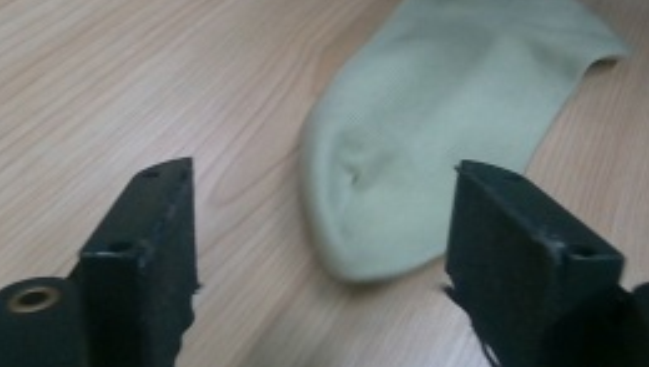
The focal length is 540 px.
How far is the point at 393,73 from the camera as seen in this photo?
0.623ft

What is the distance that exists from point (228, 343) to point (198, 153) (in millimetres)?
60

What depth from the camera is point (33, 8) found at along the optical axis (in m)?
0.19

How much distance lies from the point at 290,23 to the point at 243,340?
128 millimetres

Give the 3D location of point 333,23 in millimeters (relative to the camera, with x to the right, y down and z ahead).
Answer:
(3, -64, 218)

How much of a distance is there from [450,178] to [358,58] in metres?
0.06

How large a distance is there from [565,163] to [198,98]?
0.426ft

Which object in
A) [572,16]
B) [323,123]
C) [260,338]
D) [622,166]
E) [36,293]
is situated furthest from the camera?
[572,16]

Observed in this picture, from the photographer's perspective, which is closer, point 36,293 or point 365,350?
point 36,293

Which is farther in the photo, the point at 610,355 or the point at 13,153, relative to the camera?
the point at 13,153

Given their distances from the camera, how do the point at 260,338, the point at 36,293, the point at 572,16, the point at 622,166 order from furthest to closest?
the point at 572,16, the point at 622,166, the point at 260,338, the point at 36,293

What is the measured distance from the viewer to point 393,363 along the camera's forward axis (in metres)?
0.14

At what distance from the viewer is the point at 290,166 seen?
17.1cm

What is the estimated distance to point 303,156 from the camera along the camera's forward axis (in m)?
0.16

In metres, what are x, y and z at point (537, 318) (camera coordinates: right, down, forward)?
(0.029, 0.018, 0.077)

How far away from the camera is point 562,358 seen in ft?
0.25

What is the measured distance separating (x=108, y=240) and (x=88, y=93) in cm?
11.6

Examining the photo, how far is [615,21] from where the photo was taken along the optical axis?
0.26m

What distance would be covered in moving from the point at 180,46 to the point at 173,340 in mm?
135

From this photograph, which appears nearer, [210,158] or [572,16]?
[210,158]

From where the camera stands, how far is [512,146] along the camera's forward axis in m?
0.20

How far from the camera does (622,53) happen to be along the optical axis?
0.22 metres

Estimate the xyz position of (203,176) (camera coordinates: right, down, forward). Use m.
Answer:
(-0.037, -0.002, 0.161)
